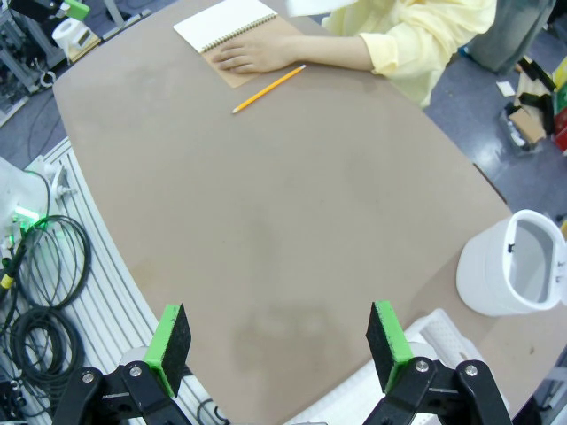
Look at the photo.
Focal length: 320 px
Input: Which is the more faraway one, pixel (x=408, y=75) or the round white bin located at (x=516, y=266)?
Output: pixel (x=408, y=75)
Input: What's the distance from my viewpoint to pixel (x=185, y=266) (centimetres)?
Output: approximately 47.7 cm
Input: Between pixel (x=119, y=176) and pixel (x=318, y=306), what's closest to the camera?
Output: pixel (x=318, y=306)
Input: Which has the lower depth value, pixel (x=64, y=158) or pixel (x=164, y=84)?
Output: pixel (x=164, y=84)
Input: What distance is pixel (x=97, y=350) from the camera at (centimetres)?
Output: approximately 56.8 cm
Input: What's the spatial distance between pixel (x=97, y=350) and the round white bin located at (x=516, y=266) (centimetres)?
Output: approximately 82.5 cm
